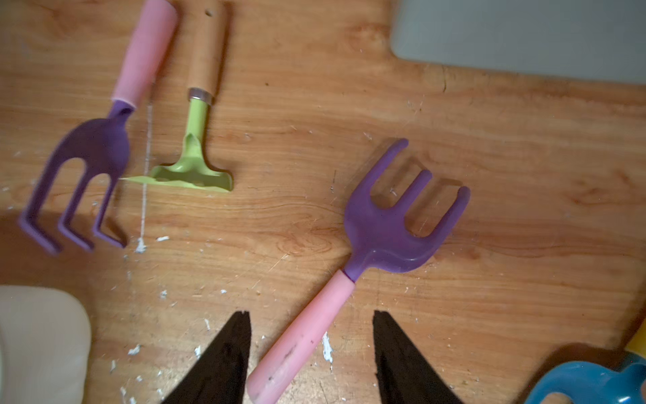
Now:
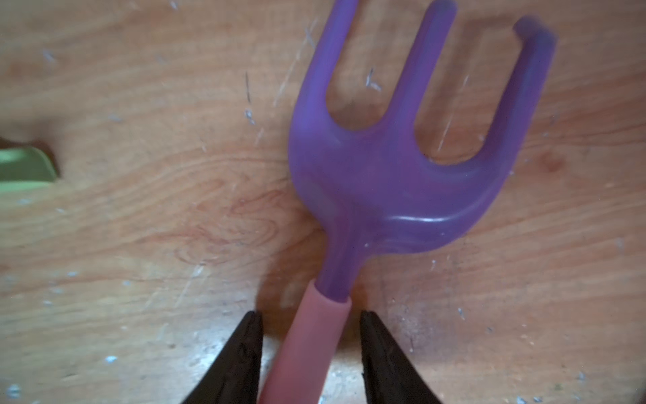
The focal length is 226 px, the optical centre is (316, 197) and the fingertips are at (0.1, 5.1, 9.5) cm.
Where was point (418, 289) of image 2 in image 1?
[396, 300]
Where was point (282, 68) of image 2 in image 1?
[352, 172]
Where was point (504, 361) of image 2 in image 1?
[436, 357]
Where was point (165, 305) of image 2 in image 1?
[262, 270]
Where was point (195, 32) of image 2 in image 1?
[317, 145]
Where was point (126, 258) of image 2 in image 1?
[250, 239]
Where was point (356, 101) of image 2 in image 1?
[382, 194]
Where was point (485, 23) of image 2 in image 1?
[449, 181]
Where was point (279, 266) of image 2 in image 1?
[327, 266]
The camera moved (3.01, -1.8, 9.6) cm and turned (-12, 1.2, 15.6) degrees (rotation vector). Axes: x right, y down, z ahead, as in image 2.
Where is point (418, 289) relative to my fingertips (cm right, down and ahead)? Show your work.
Same point in image 1: (396, 300)
Lens distortion: small, but non-square pixels can throw off triangulation
Estimated depth ≈ 9.7 cm
Right of the camera ≈ 4.4 cm
Down from the camera ≈ 3.7 cm
Offset = (right, down, depth) - fingertips = (4.4, 3.7, 9.7) - (0.1, 5.1, 9.5) = (4.3, -1.4, 0.2) cm
Would closing now pinch that exact spot? maybe
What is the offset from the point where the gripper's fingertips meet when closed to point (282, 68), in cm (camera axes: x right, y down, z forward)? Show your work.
Same point in image 1: (352, 172)
Lens distortion: small
Without the rotation = (352, 172) rotated by (12, -1.2, -15.6) degrees = (334, 114)
Shift in x = 334 - 282 = 52 px
Pixels from centre = 334 - 316 = 18 px
Depth = (focal length · move right - pixels from centre · move ahead) / shift = (226 · 3.01 - 18 · 9.6) / 52 = (680.26 - 172.8) / 52 = 507.46 / 52 = 9.8 cm
Right of the camera ≈ -1.5 cm
Down from the camera ≈ -5.2 cm
Offset = (right, down, depth) - fingertips = (-1.5, -5.2, 9.8) - (0.1, 5.1, 9.5) = (-1.6, -10.3, 0.3) cm
Would closing now pinch that exact spot? no
